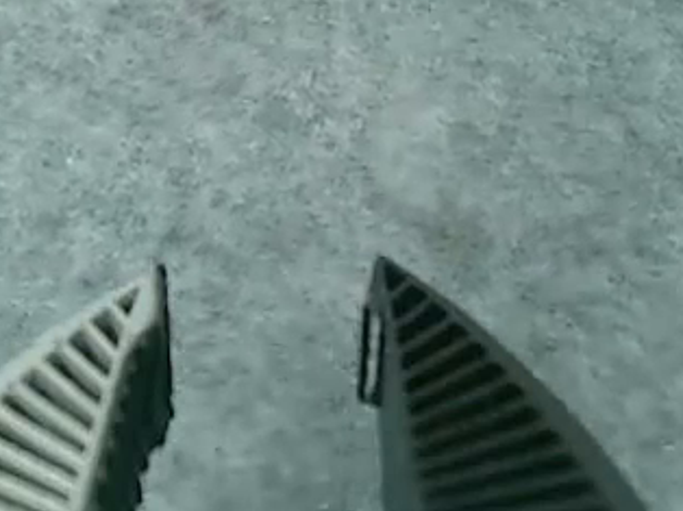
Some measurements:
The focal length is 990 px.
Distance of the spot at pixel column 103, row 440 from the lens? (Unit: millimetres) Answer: ~100 mm
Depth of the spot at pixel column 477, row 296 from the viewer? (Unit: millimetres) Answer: ~209 mm
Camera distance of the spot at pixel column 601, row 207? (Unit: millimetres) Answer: ~221 mm
